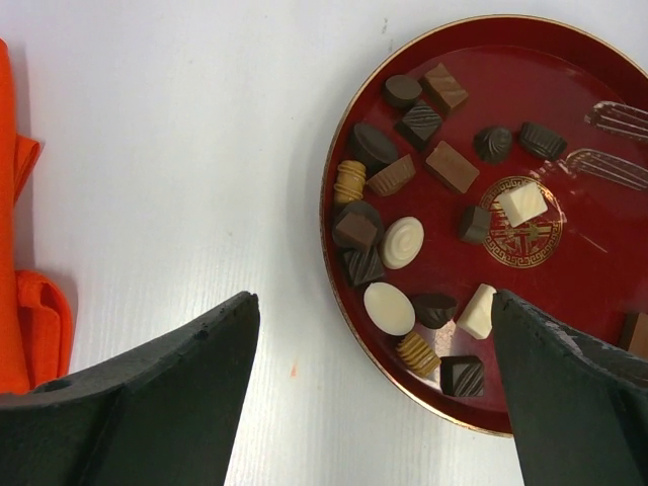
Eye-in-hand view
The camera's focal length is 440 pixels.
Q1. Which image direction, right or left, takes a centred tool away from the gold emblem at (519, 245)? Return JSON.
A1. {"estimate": "left"}

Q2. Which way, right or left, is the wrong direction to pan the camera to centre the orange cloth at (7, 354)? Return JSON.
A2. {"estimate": "right"}

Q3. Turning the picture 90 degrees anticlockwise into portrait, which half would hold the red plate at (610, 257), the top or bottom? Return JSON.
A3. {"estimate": "top"}

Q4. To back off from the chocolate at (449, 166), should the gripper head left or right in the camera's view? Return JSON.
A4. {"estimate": "left"}

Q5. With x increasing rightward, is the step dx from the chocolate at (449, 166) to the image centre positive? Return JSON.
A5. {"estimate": "no"}

